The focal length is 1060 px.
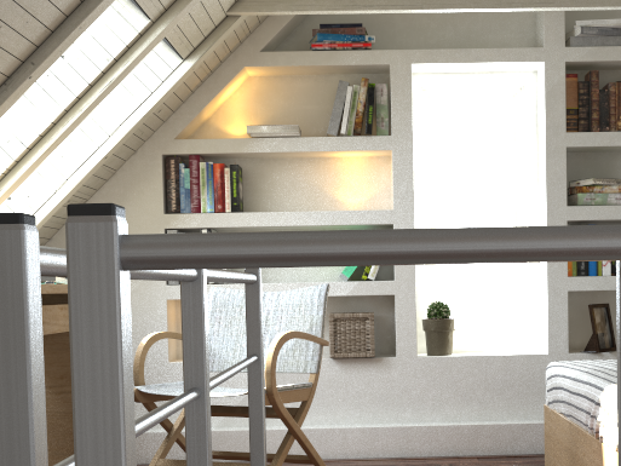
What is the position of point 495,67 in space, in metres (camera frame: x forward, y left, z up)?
(4.96, -0.86, 0.76)

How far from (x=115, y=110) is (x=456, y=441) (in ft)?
6.68

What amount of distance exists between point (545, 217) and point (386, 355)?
976 mm

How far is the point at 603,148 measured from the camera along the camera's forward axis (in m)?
4.88

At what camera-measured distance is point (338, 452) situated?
4.74 metres

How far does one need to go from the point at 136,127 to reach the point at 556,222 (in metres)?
1.89

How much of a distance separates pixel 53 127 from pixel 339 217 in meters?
1.47

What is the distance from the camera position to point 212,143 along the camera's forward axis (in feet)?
16.1

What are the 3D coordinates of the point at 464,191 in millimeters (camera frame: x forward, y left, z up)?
(5200, -751, 199)

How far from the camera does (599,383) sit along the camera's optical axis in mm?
3381

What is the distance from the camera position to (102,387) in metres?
0.68

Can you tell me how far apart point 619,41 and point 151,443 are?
278cm

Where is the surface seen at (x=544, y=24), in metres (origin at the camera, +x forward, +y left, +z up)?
(4.86, -1.06, 0.93)

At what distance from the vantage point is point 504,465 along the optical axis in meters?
4.41

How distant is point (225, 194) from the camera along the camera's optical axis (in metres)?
4.93

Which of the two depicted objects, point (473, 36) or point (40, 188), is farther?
point (473, 36)

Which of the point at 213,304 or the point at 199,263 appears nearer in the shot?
the point at 199,263

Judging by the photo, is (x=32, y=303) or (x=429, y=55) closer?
(x=32, y=303)

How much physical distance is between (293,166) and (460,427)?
145 centimetres

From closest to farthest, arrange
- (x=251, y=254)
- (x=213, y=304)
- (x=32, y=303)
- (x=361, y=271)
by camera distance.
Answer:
1. (x=251, y=254)
2. (x=32, y=303)
3. (x=213, y=304)
4. (x=361, y=271)

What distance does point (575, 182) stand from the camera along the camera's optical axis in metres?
4.87

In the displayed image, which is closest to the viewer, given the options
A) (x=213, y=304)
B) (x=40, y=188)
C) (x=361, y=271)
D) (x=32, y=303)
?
(x=32, y=303)

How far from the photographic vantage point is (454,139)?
5.22 m
